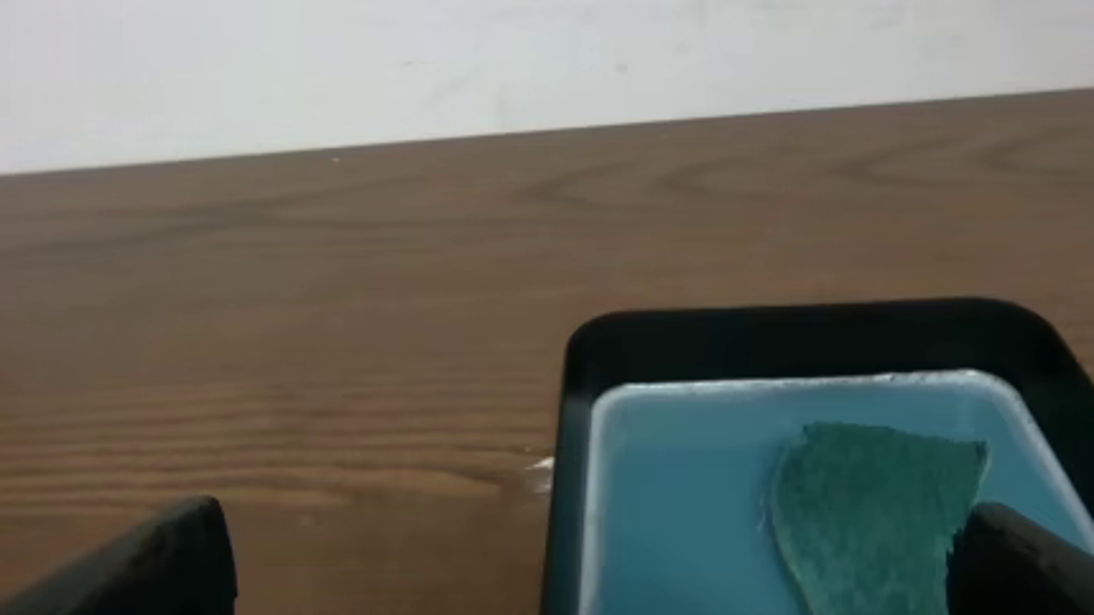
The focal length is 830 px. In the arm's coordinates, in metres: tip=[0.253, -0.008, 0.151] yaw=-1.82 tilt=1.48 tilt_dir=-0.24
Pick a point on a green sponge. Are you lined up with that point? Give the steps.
Green sponge: pixel (873, 493)
Where the gripper would land if it went straight down: below the picture
Gap right in the picture ≈ 0.084 m
Gap up in the picture ≈ 0.129 m
Picture right, in the arm's axes = (cos(yaw), sin(yaw)) = (cos(-1.82), sin(-1.82)) = (-0.247, -0.969)
Picture up, in the arm's axes = (-sin(yaw), cos(yaw)) = (0.969, -0.247)
Move = gap right × picture right + gap up × picture up = 0.084 × (-0.247, -0.969) + 0.129 × (0.969, -0.247) = (0.104, -0.113) m
New position = tip + move = (0.253, -0.008) + (0.104, -0.113) = (0.357, -0.121) m
Length of the move = √(0.104² + (-0.113)²) = 0.154 m
Lined up (within 0.02 m)? 0.154 ≥ 0.02, so no
